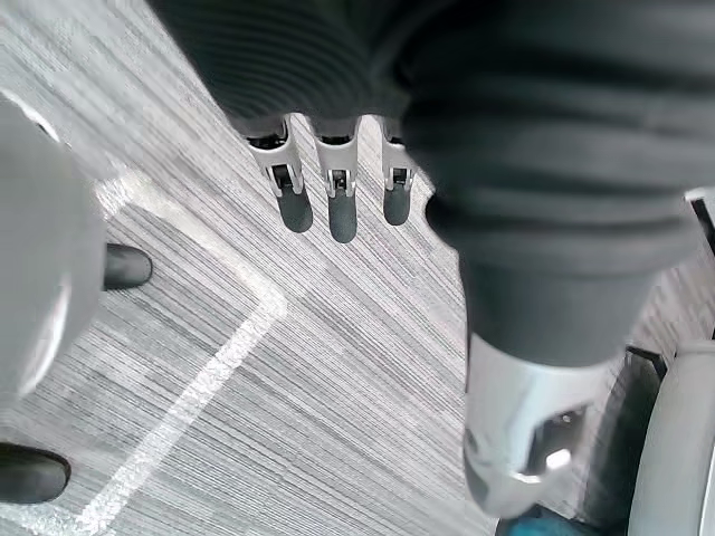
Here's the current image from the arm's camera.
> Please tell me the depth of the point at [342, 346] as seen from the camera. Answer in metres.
0.639
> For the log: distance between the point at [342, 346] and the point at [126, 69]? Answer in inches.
21.8
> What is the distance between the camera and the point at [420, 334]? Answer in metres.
0.727
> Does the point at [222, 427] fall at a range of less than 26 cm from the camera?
no
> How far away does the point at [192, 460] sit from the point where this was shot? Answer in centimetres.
51.1
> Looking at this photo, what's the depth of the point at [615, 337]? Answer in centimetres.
6.1
